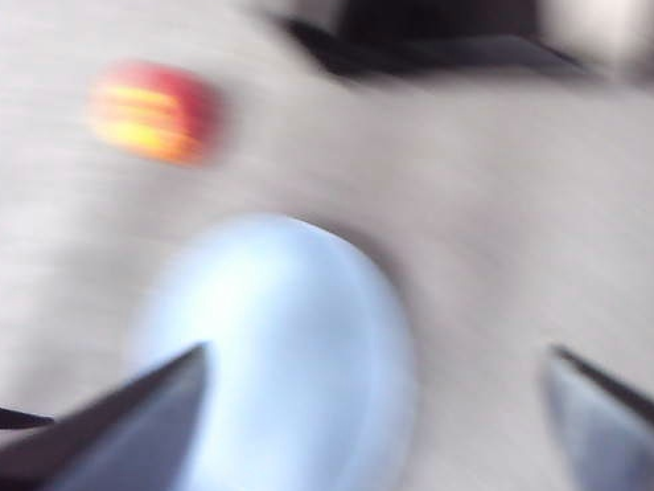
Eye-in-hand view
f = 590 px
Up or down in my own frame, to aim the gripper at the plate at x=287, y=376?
down
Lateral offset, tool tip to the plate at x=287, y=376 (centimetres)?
left 6.1 cm
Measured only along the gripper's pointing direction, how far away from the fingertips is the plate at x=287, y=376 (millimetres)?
~216 mm
